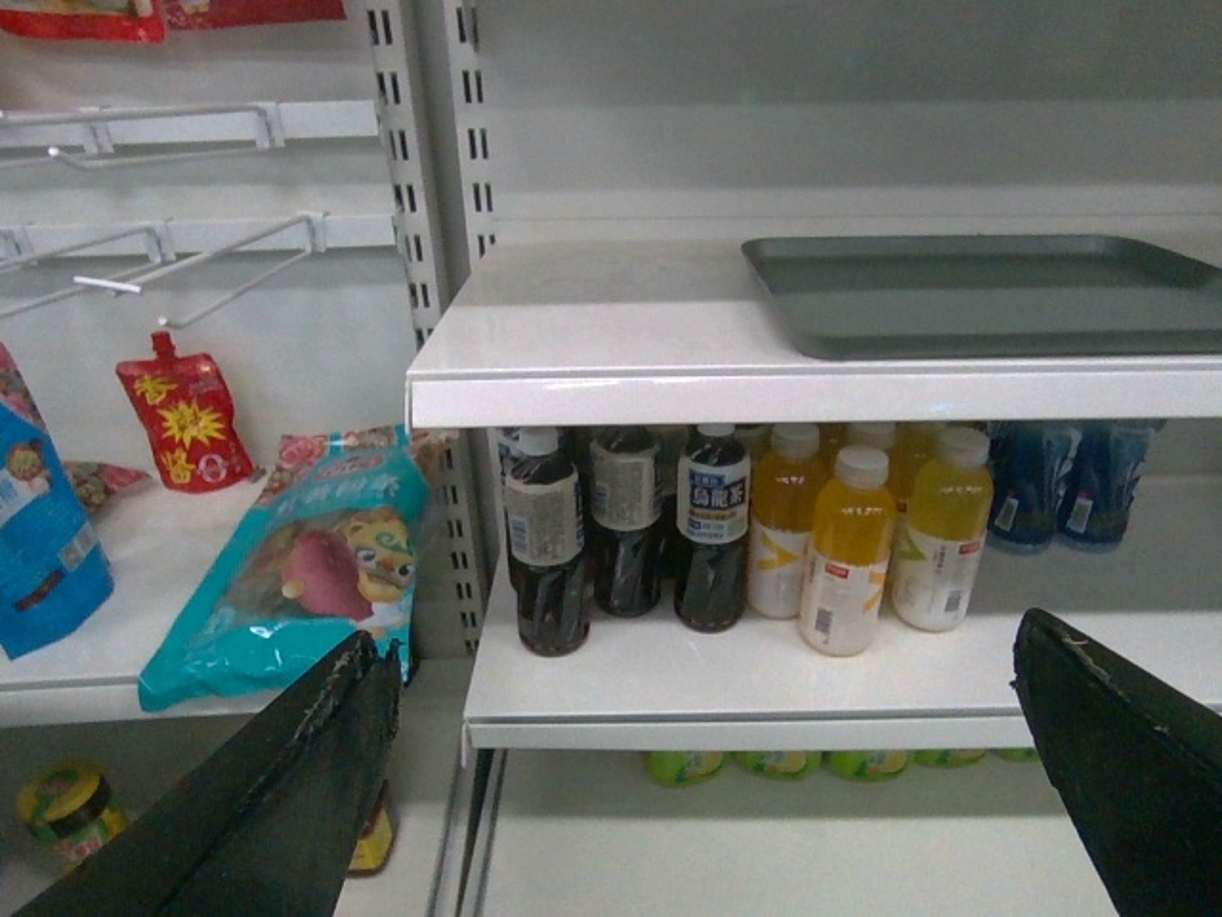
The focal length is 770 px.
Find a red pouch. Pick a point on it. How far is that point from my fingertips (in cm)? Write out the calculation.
Where the fingertips would meet: at (690, 644), depth ≈ 10.0 cm
Red pouch: at (184, 411), depth ≈ 80.4 cm
Forward = object depth - fingertip depth = 80.4 - 10.0 = 70.4 cm
Right of the fingertips ≈ -46.8 cm
Down from the fingertips ≈ -8.4 cm
Straight-line distance = √(forward² + right² + down²) = √(70.4² + (-46.8)² + (-8.4)²) = 85.0 cm
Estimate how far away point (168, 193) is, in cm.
74.1
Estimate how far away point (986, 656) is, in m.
0.677
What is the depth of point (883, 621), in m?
0.717
